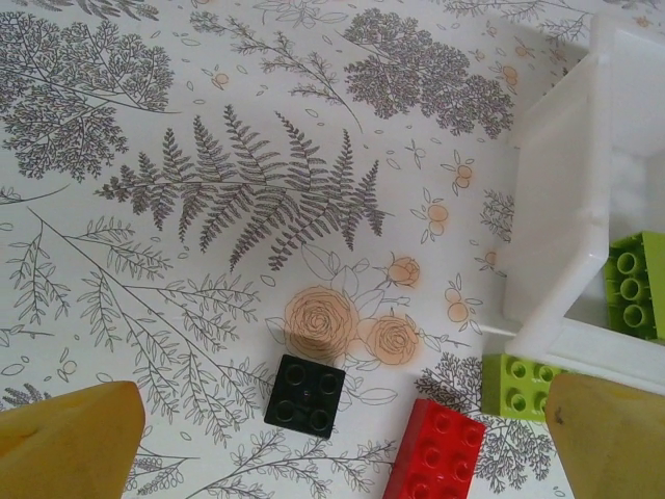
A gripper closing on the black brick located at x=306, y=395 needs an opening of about 3.1cm.
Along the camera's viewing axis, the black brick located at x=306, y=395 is 18.6cm out.
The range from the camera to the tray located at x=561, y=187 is 20.6cm.
